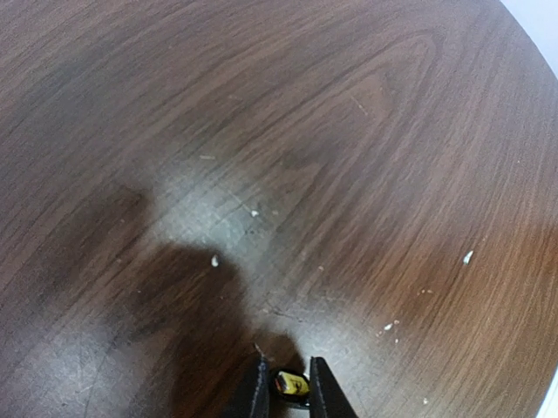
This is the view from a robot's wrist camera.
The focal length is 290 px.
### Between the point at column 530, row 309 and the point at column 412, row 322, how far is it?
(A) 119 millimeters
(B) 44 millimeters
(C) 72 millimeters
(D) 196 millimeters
(A) 119 millimeters

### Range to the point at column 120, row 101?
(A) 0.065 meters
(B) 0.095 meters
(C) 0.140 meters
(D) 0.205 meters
(B) 0.095 meters

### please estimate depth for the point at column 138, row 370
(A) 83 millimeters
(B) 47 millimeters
(A) 83 millimeters

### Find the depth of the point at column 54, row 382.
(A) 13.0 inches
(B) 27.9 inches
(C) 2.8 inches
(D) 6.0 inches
(C) 2.8 inches

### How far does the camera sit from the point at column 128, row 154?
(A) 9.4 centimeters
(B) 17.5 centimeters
(A) 9.4 centimeters

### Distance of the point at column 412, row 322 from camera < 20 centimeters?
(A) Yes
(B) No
(A) Yes

